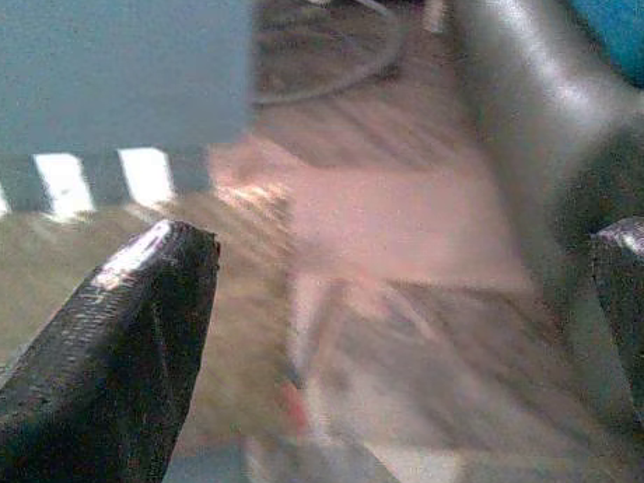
From the viewpoint of this photo, point (492, 312) is 100 cm away.
Of point (569, 116) and point (424, 412), the camera is closer to point (569, 116).
From the viewpoint of this photo, point (478, 310) is 101 cm away.
The depth of point (532, 468) is 83 cm.
